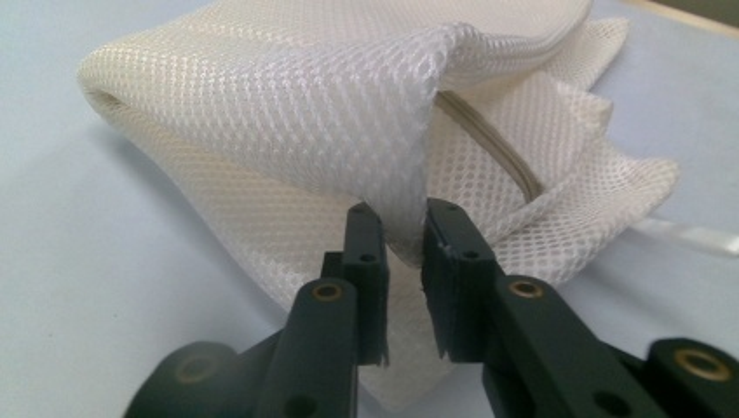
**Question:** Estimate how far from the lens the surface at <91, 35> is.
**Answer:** 260 mm

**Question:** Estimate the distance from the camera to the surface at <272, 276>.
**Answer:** 135 mm

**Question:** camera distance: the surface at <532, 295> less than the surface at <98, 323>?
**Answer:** yes

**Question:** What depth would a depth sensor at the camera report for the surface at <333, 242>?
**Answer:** 132 mm

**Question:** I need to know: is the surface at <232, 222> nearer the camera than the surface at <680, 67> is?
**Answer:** yes

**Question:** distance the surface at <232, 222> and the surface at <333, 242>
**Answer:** 42 mm

